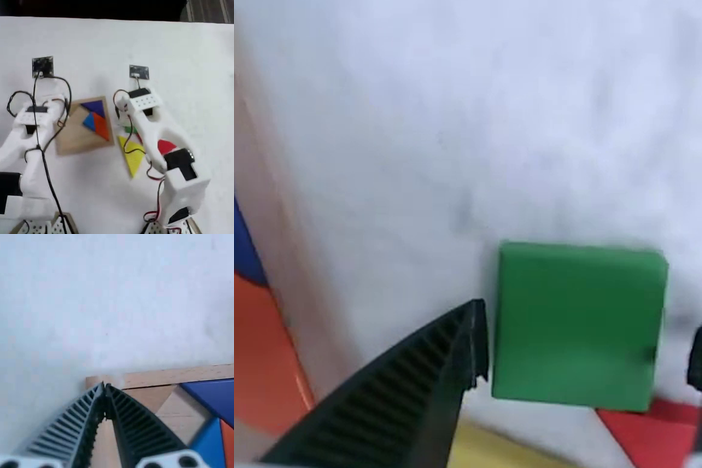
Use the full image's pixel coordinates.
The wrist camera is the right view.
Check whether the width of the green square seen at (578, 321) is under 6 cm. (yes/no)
Yes
